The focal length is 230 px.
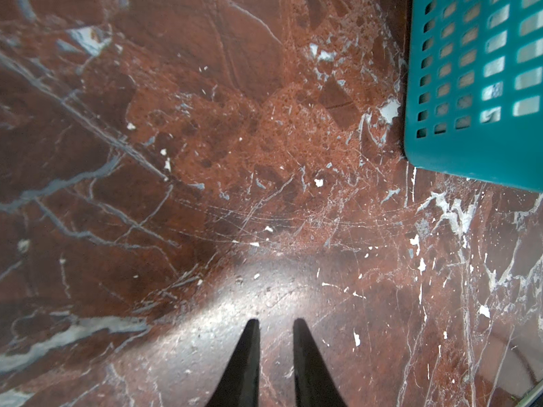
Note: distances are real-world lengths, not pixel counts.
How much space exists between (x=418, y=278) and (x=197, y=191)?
0.192 meters

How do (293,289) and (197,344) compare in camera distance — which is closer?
(197,344)

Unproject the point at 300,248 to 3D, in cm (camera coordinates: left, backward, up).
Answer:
(-1.8, -14.1, -2.6)

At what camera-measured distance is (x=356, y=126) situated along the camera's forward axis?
152mm

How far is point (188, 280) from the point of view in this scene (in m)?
0.115

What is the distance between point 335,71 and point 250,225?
103mm

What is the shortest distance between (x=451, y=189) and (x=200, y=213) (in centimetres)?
21.7

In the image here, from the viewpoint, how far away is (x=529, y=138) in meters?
0.096

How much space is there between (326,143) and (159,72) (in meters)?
0.096

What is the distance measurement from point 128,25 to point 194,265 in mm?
103

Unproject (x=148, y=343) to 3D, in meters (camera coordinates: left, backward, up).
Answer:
(0.058, -0.110, -0.062)

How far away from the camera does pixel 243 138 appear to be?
0.121 meters

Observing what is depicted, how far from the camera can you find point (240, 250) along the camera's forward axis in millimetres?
125

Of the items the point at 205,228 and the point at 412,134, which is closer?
the point at 205,228

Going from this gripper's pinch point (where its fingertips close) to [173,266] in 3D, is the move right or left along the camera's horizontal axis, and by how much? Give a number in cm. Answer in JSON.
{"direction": "left", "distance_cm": 4.9}

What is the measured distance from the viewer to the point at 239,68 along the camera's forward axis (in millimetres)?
117

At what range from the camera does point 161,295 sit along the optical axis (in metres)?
0.111

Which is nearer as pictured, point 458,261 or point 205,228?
point 205,228

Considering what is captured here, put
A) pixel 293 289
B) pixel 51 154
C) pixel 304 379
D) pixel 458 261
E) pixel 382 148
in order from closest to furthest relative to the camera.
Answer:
pixel 304 379 → pixel 51 154 → pixel 293 289 → pixel 382 148 → pixel 458 261

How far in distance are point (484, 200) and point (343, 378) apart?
214 millimetres

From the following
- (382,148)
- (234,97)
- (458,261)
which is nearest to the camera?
(234,97)

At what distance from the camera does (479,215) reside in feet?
0.740

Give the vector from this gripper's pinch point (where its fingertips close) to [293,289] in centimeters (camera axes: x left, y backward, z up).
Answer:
(-1.2, -4.7, 0.1)

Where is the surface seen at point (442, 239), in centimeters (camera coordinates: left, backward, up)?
(-15.3, -20.2, -3.0)

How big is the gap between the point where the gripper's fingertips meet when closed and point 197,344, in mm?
50

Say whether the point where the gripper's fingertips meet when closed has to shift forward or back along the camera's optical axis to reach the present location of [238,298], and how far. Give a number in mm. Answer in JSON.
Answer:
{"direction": "forward", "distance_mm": 32}

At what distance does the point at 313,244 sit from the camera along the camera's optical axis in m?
0.145
